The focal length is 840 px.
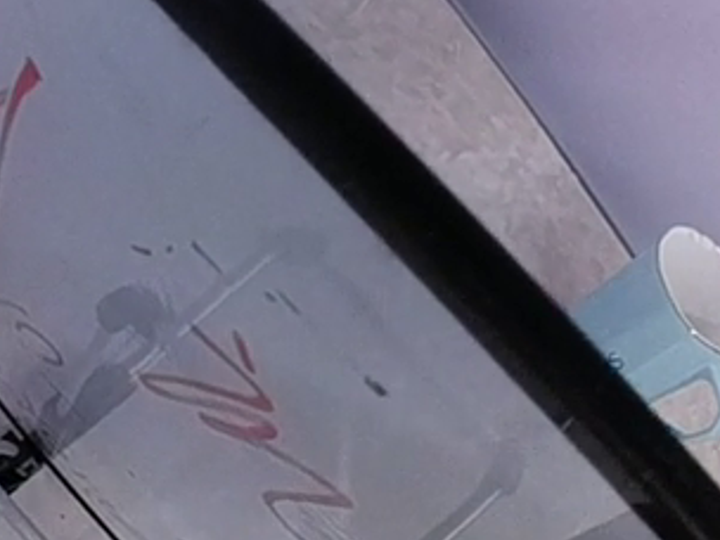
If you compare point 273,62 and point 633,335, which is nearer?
point 273,62

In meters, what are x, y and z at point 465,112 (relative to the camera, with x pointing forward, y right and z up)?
(0.605, 0.078, 0.115)

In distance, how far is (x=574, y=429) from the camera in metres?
0.07

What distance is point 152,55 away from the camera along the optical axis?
0.08 meters

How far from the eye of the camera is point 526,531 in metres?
0.08

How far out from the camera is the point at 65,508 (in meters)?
0.33

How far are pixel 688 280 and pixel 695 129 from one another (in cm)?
22.2

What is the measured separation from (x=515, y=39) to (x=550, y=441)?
710 millimetres

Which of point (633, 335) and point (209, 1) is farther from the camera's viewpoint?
point (633, 335)

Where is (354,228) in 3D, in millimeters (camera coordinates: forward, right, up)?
(72, -1, 4)

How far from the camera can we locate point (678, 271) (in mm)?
462

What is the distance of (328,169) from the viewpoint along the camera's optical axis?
2.74 inches

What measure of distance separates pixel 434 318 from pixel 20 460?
1.009 feet

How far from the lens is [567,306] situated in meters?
0.55

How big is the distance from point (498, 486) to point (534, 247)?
498mm

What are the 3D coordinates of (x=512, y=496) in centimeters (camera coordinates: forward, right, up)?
(8.1, 1.5, -2.3)

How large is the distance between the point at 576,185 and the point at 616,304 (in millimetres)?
190

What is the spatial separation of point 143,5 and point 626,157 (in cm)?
66.8

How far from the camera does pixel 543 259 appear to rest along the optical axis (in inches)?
22.23

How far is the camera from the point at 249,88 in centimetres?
7.0
